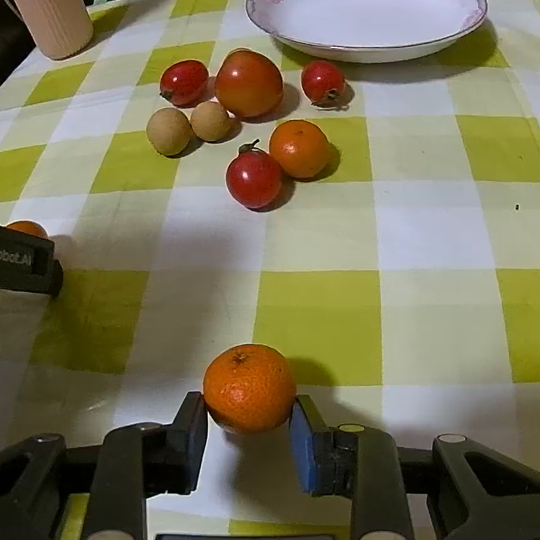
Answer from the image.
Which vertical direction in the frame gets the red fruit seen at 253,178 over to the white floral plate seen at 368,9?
up
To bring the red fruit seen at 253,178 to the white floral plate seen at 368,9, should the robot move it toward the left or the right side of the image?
right
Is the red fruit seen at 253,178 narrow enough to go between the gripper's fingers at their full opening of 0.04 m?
yep
